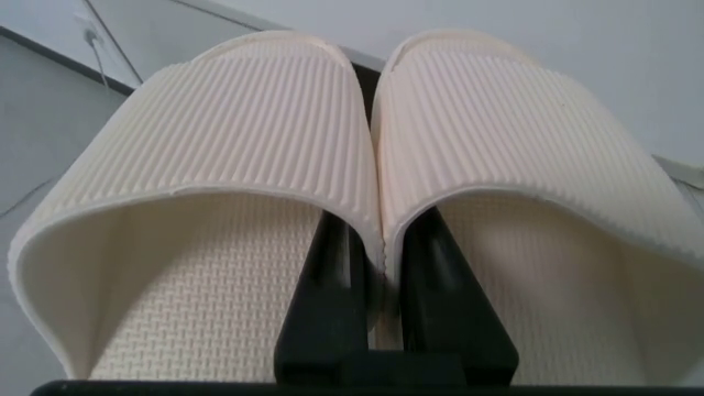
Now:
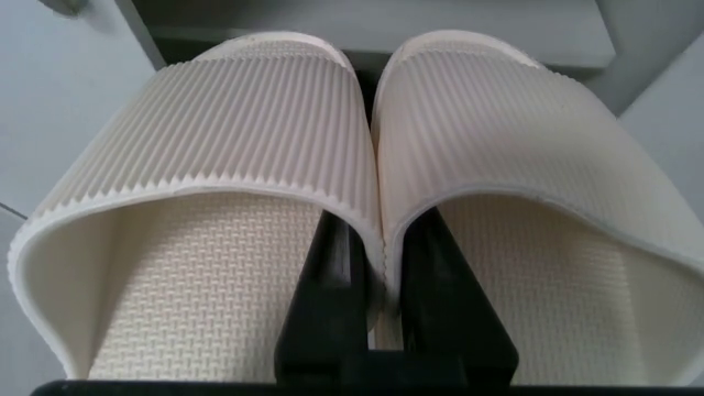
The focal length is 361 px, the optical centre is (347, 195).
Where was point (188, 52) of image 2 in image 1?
hidden
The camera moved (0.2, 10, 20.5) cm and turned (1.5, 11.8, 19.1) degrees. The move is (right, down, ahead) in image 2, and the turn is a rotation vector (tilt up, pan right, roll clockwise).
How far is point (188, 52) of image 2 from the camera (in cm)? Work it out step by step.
Match in image 1: hidden, so can't triangulate
Depth by eye: about 29.9 cm
